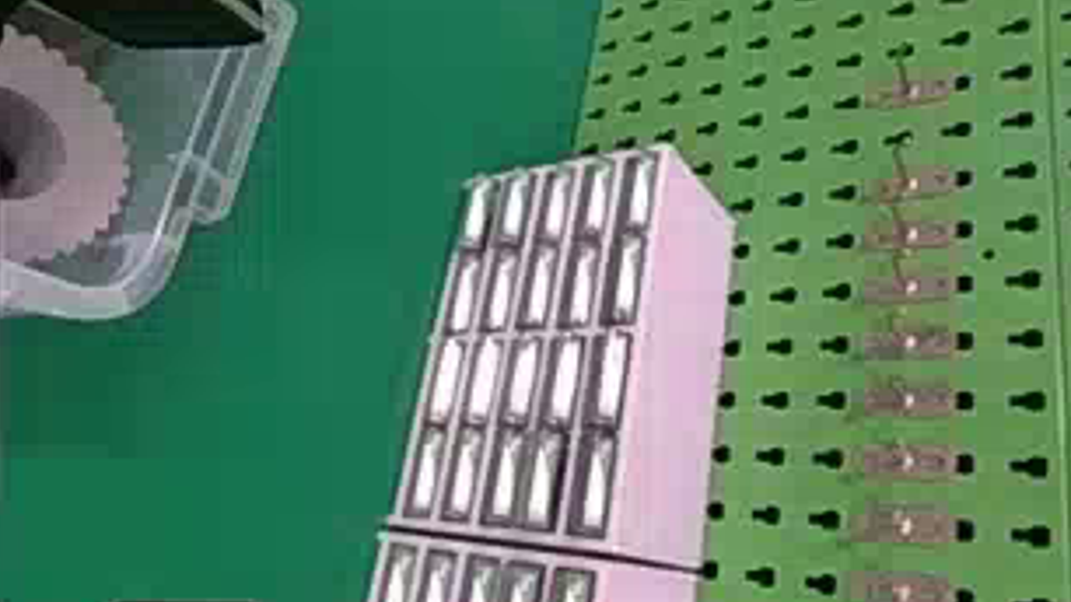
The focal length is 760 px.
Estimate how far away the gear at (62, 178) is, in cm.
34.8
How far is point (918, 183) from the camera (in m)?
0.669
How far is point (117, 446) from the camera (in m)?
0.454
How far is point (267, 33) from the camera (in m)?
0.404
